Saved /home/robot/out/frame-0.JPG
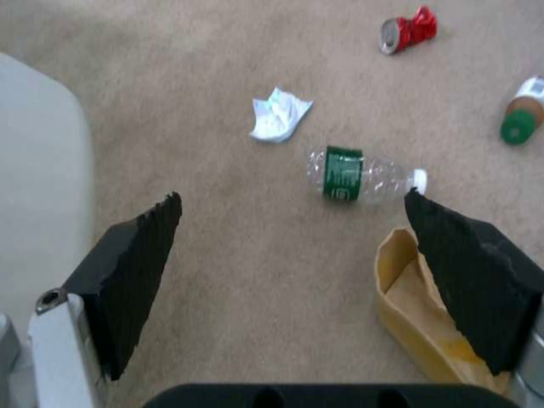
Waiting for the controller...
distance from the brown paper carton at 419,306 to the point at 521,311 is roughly 290 mm
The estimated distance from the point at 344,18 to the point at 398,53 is 186 mm.
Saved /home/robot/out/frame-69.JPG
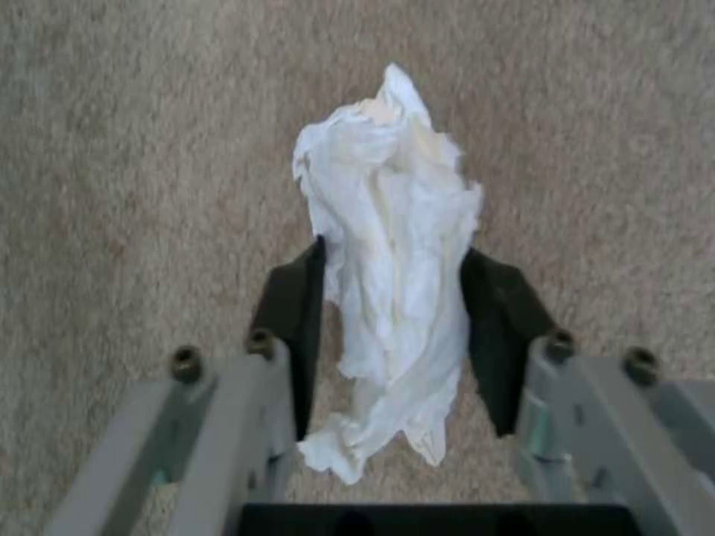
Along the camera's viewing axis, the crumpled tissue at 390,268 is 117 mm out.
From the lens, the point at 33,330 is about 177 mm away.
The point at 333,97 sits 137 mm from the camera.
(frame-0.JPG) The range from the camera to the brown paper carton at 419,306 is 327 mm.
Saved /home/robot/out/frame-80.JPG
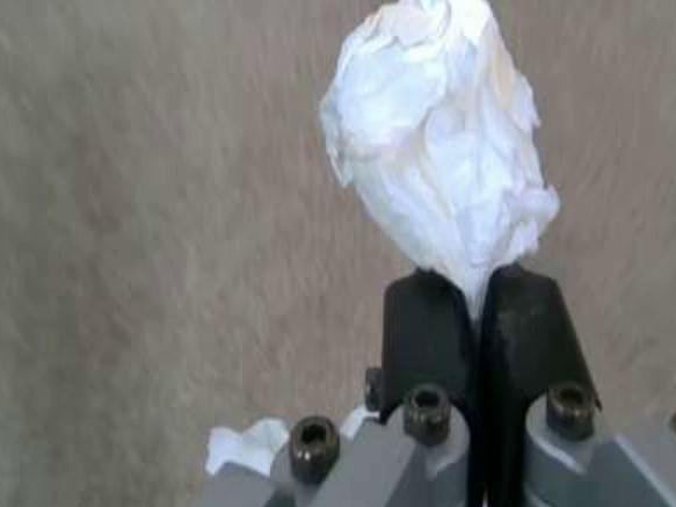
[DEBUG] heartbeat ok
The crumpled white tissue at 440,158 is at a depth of 118 mm.
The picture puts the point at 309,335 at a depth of 252 mm.
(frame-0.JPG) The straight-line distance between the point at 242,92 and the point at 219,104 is 56 mm.
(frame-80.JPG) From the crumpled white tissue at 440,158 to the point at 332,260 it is 134 mm.
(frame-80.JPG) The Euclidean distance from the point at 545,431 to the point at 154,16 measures 248 mm.
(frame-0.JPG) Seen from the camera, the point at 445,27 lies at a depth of 664 mm.
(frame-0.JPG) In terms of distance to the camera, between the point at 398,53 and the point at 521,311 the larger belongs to the point at 398,53.
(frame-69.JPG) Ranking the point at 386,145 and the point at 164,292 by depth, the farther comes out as the point at 164,292.
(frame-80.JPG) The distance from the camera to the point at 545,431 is 87 mm.
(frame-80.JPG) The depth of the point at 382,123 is 120 mm.
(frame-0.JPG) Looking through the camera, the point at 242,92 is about 619 mm away.
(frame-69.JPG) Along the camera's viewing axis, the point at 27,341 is 178 mm out.
